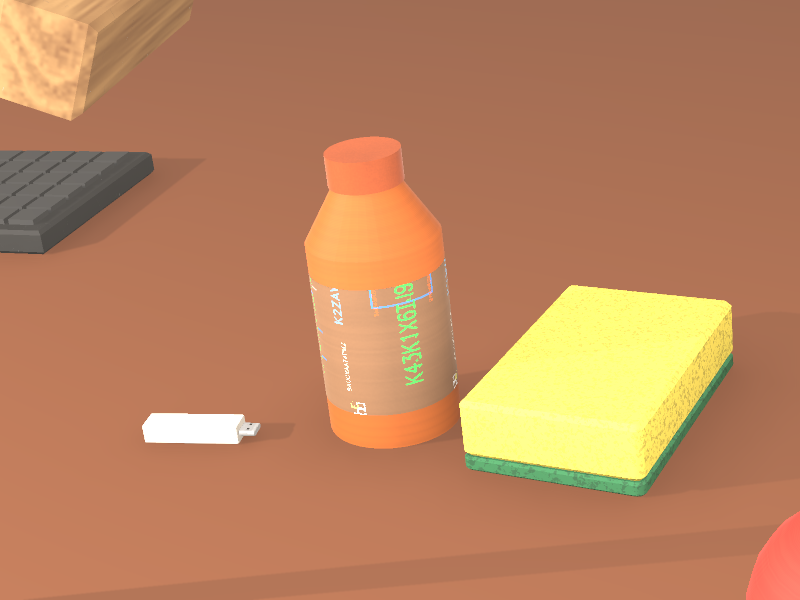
Prompt: Need to know how long the bottle is before moving on. [millimetres]
Response: Maybe 122 mm.

Prompt: Any idea how wide the bottle is, in millimetres?
Response: I'd estimate 53 mm.

Prompt: Find the distance between the bottle and the camera. [millimetres]
Response: Close to 611 mm.

